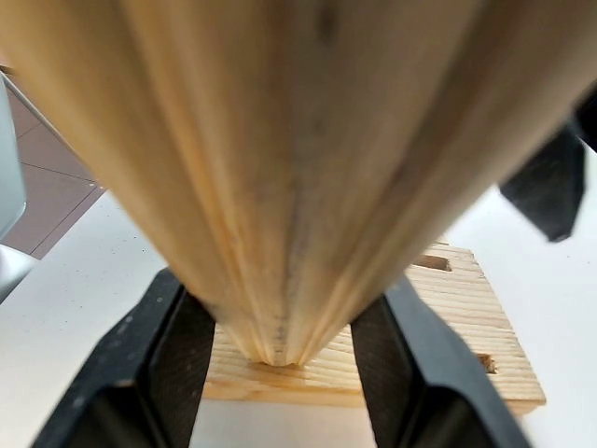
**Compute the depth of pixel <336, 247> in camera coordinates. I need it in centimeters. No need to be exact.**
around 5 cm

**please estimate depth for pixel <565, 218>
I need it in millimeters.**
around 109 mm

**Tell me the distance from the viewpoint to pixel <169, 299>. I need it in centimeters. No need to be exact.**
around 6 cm

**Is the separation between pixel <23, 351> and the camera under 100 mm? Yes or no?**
no

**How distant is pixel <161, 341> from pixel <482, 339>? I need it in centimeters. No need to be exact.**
around 17 cm

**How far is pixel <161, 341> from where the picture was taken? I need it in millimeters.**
around 58 mm

